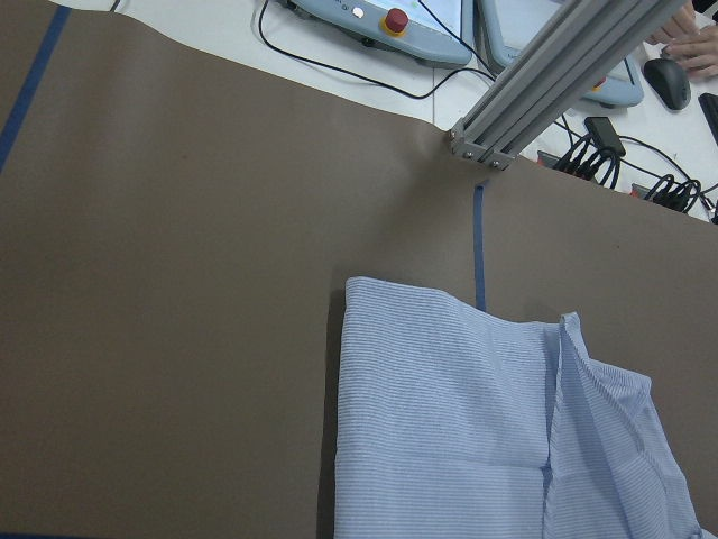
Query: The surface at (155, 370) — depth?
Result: Somewhere near 352 mm.
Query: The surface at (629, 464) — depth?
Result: Somewhere near 429 mm.
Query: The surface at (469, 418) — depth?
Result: Somewhere near 416 mm.
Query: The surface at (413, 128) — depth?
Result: Somewhere near 530 mm.
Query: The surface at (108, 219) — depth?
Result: Somewhere near 379 mm.
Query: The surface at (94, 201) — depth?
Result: Somewhere near 380 mm.
